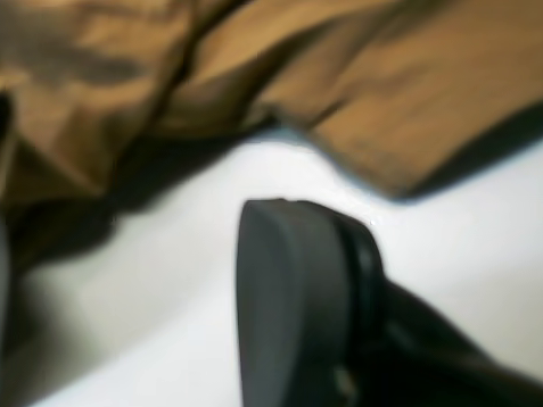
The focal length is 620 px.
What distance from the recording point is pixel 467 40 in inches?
6.68

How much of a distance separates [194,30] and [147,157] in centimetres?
3.5

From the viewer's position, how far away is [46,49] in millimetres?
150

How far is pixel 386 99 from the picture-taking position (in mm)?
166

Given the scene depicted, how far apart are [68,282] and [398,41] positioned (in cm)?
10.3

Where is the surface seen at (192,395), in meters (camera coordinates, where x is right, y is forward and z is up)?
(-0.018, 0.141, -0.045)

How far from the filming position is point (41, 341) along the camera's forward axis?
0.15m

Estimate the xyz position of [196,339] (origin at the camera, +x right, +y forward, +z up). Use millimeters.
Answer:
(-18, 147, -33)

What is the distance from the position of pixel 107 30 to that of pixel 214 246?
0.06 m

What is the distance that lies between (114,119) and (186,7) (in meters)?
0.03

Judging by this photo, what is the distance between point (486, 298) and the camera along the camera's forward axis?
0.15 metres

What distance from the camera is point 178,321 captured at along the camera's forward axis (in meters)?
0.15

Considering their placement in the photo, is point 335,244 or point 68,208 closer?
point 335,244

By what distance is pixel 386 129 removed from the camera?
162 mm

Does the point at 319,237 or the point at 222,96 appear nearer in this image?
the point at 319,237

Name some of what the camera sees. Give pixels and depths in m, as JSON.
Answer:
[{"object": "t-shirt", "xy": [95, 8], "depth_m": 0.153}]

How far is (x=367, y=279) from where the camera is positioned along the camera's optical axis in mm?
86
